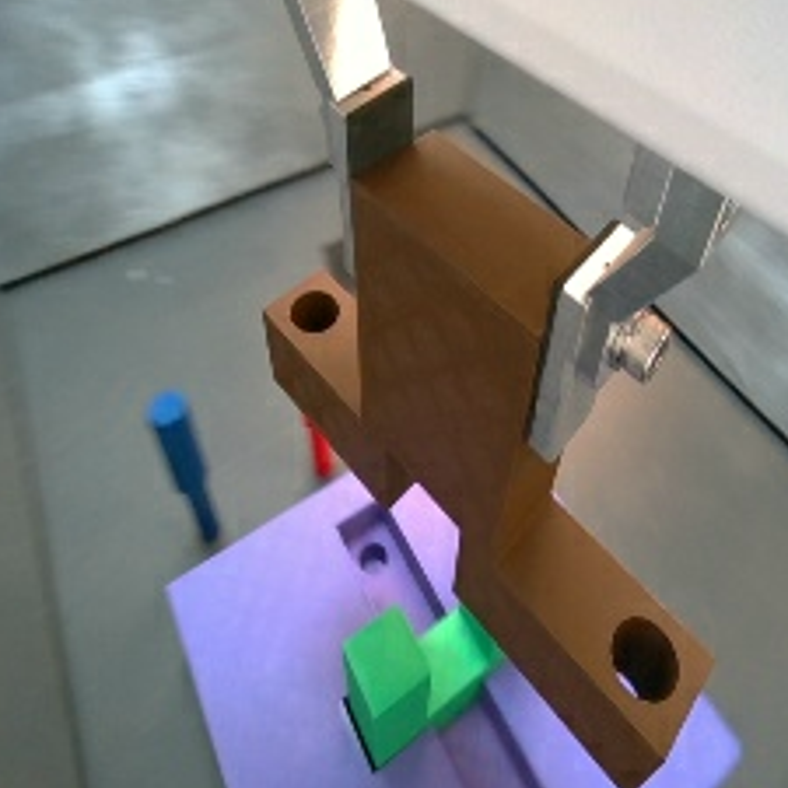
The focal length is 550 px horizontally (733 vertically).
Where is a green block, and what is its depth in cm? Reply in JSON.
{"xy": [390, 677], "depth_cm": 24.1}
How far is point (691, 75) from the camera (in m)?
0.062
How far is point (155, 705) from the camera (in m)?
0.337
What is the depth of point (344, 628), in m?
0.309
